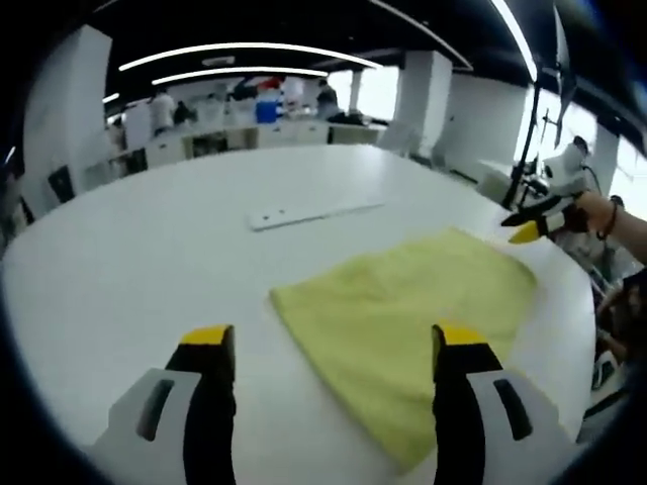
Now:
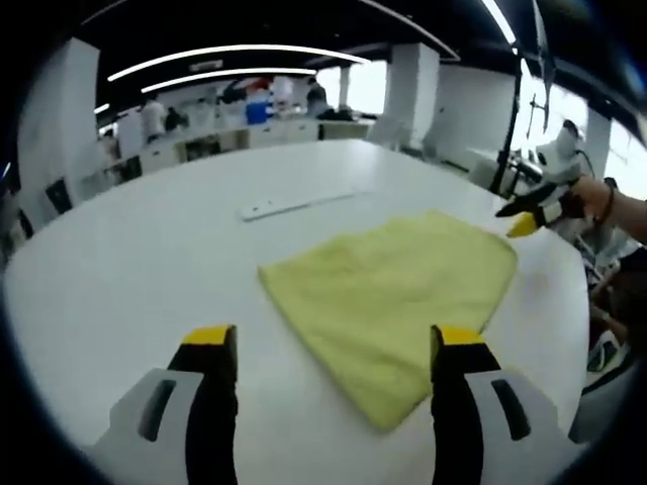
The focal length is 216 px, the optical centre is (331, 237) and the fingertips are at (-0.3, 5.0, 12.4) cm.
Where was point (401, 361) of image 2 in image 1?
[422, 398]
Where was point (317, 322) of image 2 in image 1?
[334, 354]
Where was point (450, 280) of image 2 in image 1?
[469, 307]
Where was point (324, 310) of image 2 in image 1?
[343, 342]
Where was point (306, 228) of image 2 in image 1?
[322, 244]
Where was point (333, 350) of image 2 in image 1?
[351, 385]
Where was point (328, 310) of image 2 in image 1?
[348, 342]
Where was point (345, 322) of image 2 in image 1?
[366, 356]
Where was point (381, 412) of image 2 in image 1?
[400, 451]
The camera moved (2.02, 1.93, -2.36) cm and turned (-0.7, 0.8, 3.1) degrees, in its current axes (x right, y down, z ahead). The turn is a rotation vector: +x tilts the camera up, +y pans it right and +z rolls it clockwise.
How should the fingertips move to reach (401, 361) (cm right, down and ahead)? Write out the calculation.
In image 1: (422, 398)
Lens distortion: too large to triangulate
Depth ≈ 15.7 cm
Right of the camera ≈ 6.0 cm
Down from the camera ≈ 10.7 cm
Offset = (right, down, depth) - fingertips = (6.0, 10.7, 15.7) - (-0.3, 5.0, 12.4) = (6.3, 5.7, 3.3) cm
Between the fingers? no
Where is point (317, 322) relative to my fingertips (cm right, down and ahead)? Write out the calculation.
In image 1: (334, 354)
Lens distortion: too large to triangulate
Depth ≈ 18.5 cm
Right of the camera ≈ -1.3 cm
Down from the camera ≈ 7.7 cm
Offset = (right, down, depth) - fingertips = (-1.3, 7.7, 18.5) - (-0.3, 5.0, 12.4) = (-1.0, 2.7, 6.1) cm
Between the fingers? no
